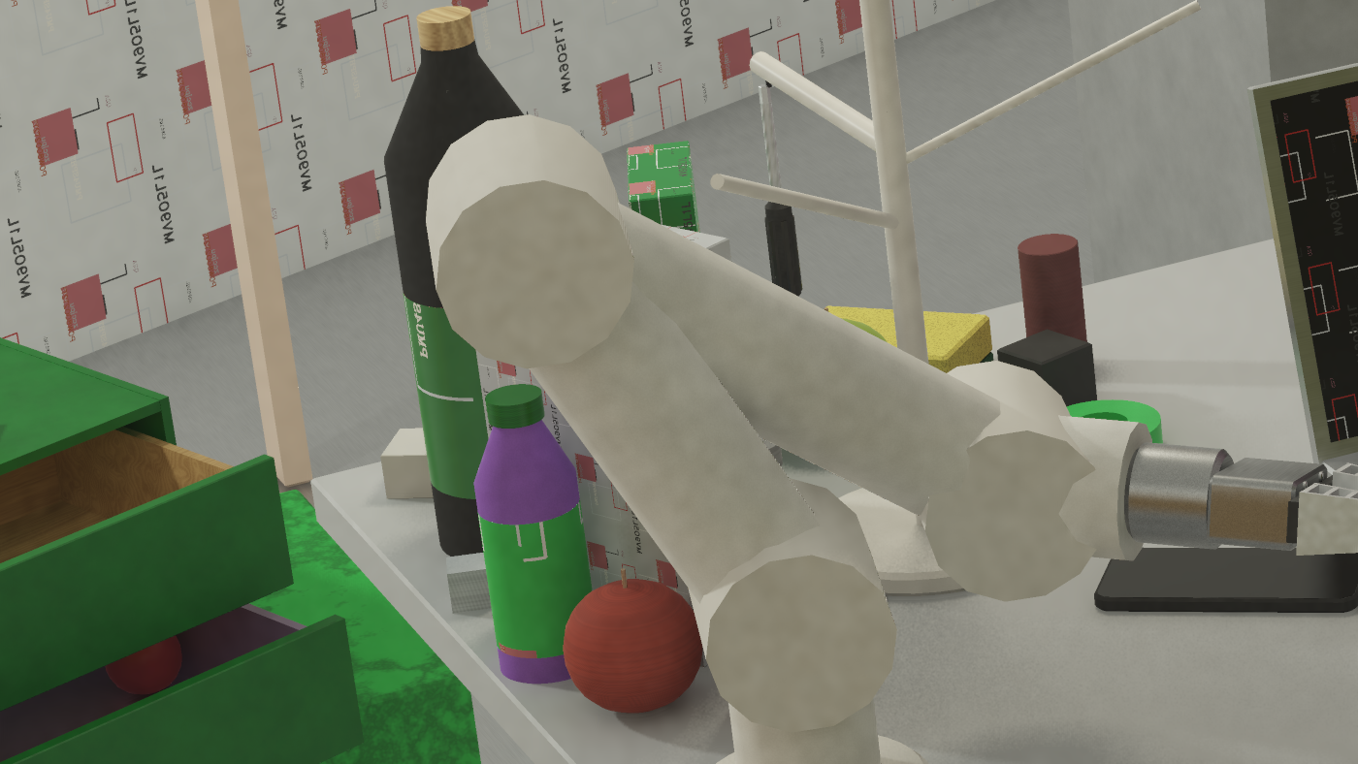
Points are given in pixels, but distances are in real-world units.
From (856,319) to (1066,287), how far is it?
141 millimetres

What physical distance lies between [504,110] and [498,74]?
11.236ft

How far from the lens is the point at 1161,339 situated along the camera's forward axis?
303.6 cm

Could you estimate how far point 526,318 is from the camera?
7.542 ft

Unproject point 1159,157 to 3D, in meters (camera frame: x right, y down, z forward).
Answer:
(0.425, -0.199, 4.457)

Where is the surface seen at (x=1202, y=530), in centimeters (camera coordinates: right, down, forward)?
(25.7, 7.3, 246.9)

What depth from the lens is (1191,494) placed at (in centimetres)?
246.5

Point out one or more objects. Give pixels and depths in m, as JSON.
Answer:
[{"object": "phone", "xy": [1229, 582], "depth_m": 2.675}, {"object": "bottle", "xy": [530, 536], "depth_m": 2.646}]

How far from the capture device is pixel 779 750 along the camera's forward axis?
240.8 cm

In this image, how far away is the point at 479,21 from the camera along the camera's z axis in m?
6.145

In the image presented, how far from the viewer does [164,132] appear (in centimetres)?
586.7

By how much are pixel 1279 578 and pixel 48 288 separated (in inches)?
130.22

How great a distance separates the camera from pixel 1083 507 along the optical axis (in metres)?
2.475

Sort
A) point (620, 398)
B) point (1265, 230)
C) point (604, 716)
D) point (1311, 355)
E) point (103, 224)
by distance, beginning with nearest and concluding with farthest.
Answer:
point (620, 398) → point (604, 716) → point (1311, 355) → point (1265, 230) → point (103, 224)

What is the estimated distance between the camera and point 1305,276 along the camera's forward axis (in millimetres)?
2791

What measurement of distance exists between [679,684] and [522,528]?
0.120 m

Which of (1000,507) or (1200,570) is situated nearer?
(1000,507)

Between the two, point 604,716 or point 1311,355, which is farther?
point 1311,355
